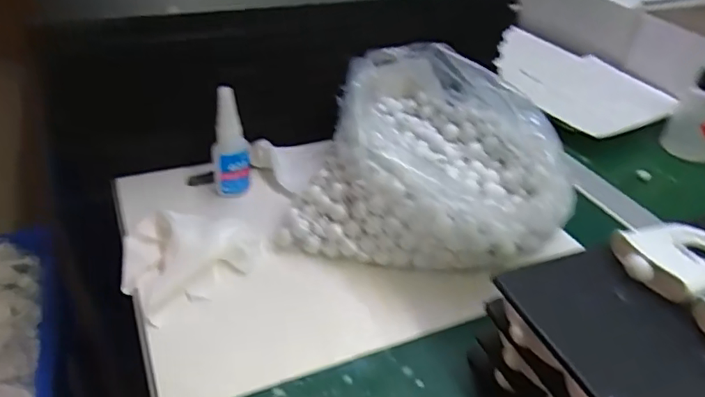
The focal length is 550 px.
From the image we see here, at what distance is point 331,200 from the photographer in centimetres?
47.1

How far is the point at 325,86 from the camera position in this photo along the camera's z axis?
0.661 m

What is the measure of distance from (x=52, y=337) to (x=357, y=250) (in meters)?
0.691

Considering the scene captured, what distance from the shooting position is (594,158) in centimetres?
64.2

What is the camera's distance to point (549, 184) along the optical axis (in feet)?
1.367

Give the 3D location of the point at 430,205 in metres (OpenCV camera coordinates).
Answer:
(0.059, 0.005, 0.423)

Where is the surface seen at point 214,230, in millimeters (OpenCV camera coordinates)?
(-116, 27, 466)

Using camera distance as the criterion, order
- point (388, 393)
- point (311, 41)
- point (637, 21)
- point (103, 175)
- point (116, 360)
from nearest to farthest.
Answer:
point (388, 393)
point (311, 41)
point (637, 21)
point (116, 360)
point (103, 175)

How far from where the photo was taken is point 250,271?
463 mm

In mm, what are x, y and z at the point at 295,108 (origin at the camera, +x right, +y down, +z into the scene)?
(-72, -115, 705)

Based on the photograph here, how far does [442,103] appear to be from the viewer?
1.913 feet

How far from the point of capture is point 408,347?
0.406 m

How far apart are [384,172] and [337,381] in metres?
0.163

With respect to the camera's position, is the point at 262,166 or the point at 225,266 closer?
the point at 225,266

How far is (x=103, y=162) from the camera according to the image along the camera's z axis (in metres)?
1.496

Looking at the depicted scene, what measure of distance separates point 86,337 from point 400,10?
76.3 centimetres

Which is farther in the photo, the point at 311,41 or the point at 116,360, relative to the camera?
the point at 116,360

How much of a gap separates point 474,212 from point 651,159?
1.172ft

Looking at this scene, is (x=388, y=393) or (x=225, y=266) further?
(x=225, y=266)

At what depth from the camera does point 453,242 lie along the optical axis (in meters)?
0.425

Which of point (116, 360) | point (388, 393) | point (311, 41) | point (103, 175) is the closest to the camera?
point (388, 393)

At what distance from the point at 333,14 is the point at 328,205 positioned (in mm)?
189

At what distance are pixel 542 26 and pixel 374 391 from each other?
80.0 cm
